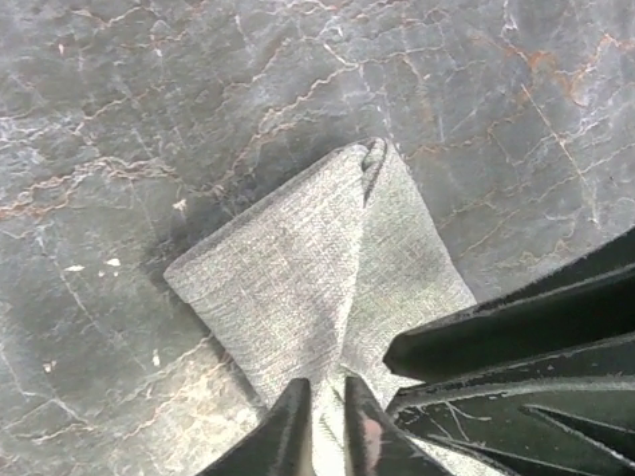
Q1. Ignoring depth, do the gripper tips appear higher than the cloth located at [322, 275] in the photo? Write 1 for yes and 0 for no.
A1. 0

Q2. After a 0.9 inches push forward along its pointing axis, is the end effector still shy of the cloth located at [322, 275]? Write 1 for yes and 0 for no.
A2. 1

